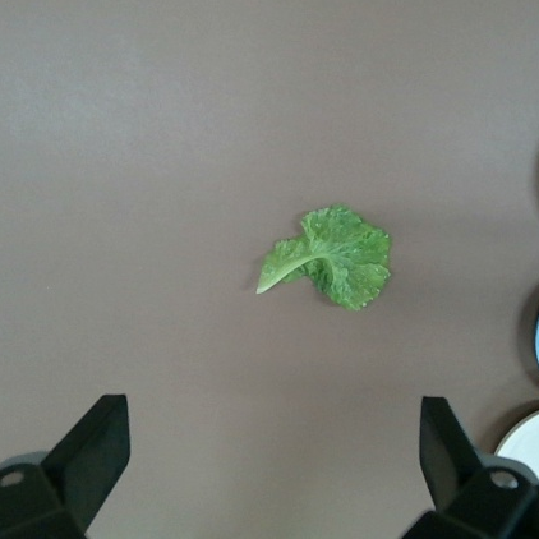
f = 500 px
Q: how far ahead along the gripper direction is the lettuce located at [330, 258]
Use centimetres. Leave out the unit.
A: 43.6
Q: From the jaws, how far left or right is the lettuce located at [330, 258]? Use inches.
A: right: 1.5
